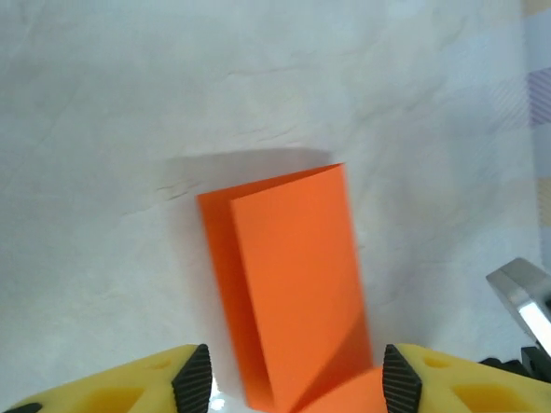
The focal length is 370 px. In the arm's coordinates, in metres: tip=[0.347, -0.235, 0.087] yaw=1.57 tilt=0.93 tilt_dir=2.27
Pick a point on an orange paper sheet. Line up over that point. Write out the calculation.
Orange paper sheet: at (281, 240)
Spot straight below the gripper: (167, 327)
Error right in the image: about 0.039 m
Error up in the image: about 0.034 m
Image right, in the arm's axes = (cos(yaw), sin(yaw)) = (cos(1.57), sin(1.57)) = (0.001, 1.000)
Image up, in the arm's axes = (-sin(yaw), cos(yaw)) = (-1.000, 0.001)
Move = error right * image right + error up * image up = 0.039 * (0.001, 1.000) + 0.034 * (-1.000, 0.001) = (-0.034, 0.039) m
New position = tip + move = (0.347, -0.235) + (-0.034, 0.039) = (0.313, -0.196) m
Distance to move = sqrt((-0.034)^2 + 0.039^2) = 0.052 m
Already lined up (within 0.02 m)? 0.052 >= 0.02, so no
